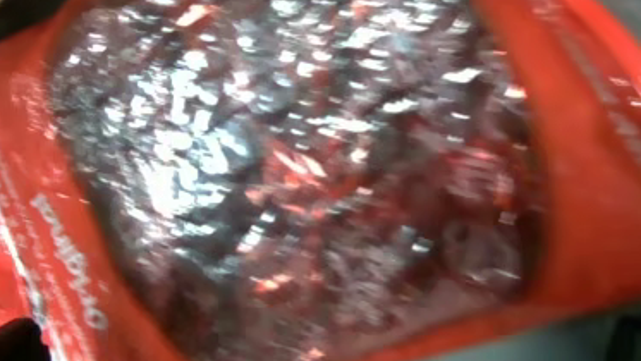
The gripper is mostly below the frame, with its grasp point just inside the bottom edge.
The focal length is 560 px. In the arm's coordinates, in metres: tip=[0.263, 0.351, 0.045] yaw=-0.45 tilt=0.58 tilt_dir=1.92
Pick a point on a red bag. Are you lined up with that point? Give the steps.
Red bag: at (425, 232)
Where the gripper would land: (324, 348)
Offset right in the picture ≈ 0.017 m
Offset up in the picture ≈ 0.022 m
Picture right, in the arm's axes = (cos(yaw), sin(yaw)) = (cos(-0.45), sin(-0.45)) = (0.900, -0.435)
Picture up, in the arm's axes = (-sin(yaw), cos(yaw)) = (0.435, 0.900)
Move = offset right × picture right + offset up × picture up = 0.017 × (0.900, -0.435) + 0.022 × (0.435, 0.900) = (0.025, 0.012) m
Target = tip + move = (0.263, 0.351) + (0.025, 0.012) = (0.288, 0.363) m
Length of the move = √(0.025² + 0.012²) = 0.028 m
Lined up (within 0.02 m)? 0.028 ≥ 0.02, so no
